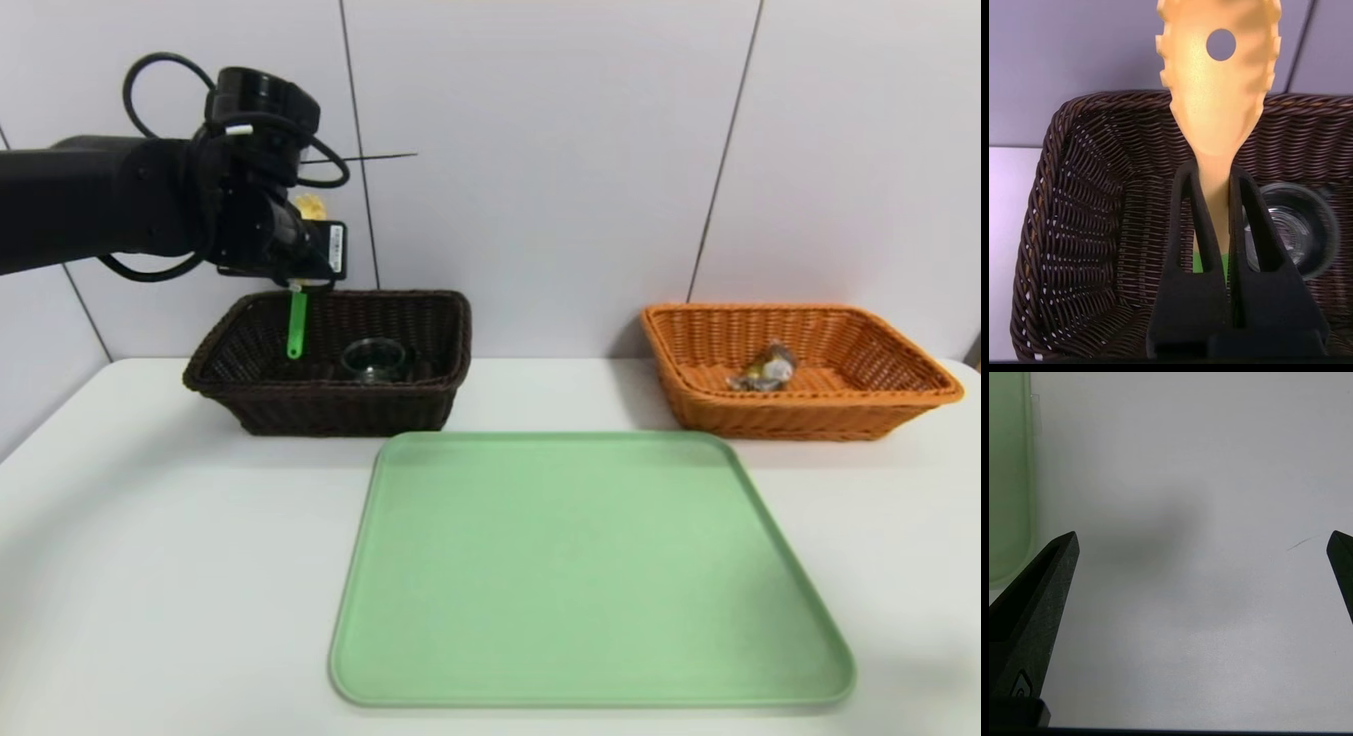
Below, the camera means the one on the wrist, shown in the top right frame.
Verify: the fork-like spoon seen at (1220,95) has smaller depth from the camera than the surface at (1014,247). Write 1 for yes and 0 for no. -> 1
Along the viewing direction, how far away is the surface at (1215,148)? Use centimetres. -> 11.2 cm.
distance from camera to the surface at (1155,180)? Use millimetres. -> 329 mm.
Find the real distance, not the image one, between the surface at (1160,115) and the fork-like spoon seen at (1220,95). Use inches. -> 6.1 in.
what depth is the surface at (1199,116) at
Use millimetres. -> 108 mm.
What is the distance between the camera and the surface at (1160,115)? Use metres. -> 0.256 m.
